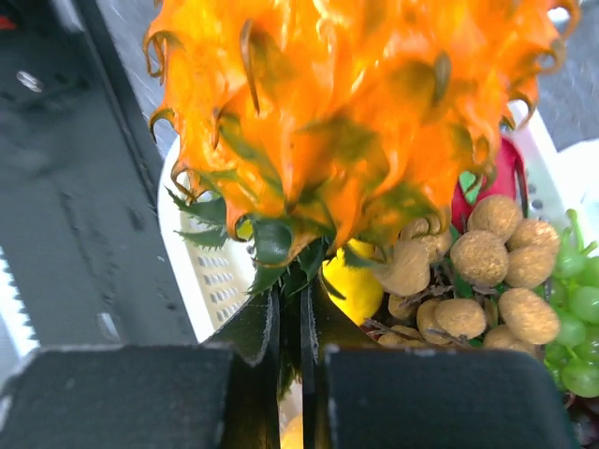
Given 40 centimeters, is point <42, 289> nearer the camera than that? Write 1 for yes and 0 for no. 1
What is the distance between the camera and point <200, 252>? about 0.222 meters
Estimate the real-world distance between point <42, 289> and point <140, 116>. about 0.152 meters
